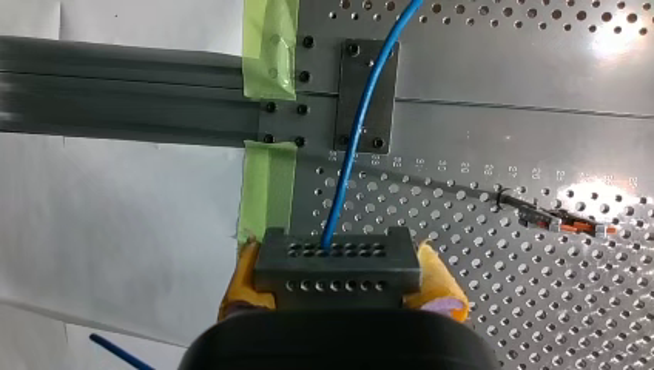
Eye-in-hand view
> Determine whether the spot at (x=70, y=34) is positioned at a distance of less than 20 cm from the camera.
Nope
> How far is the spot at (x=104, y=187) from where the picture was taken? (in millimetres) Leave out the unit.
466
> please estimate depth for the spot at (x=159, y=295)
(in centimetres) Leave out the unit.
46.9
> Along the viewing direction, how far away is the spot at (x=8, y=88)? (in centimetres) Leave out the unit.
47.7
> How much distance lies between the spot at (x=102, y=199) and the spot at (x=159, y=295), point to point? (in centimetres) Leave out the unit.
11.2
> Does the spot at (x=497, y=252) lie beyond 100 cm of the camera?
Nope
